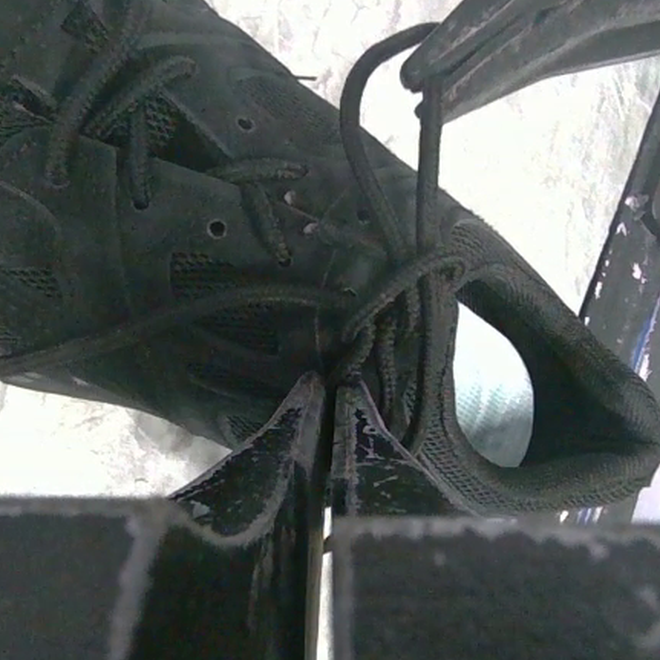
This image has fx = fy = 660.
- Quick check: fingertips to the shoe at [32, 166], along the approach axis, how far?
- That'd be 0.015 m.
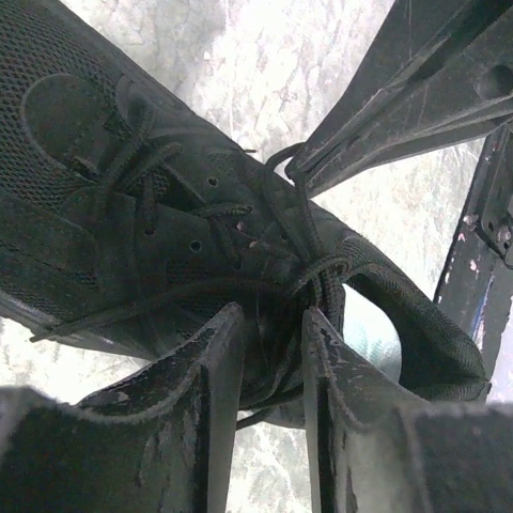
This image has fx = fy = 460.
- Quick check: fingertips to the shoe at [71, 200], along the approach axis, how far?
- That'd be 0.020 m.
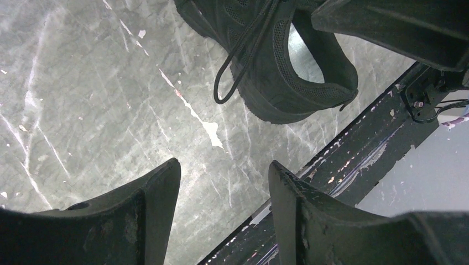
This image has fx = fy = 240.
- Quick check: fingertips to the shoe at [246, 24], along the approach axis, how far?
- That'd be 0.118 m.
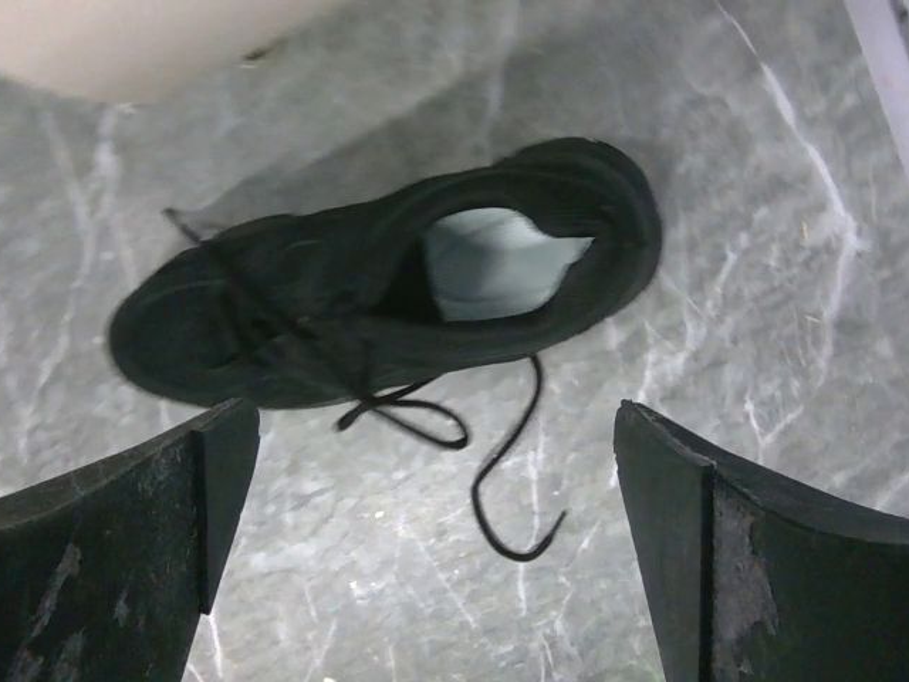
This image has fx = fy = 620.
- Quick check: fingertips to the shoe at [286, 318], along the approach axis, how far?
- That'd be 0.096 m.
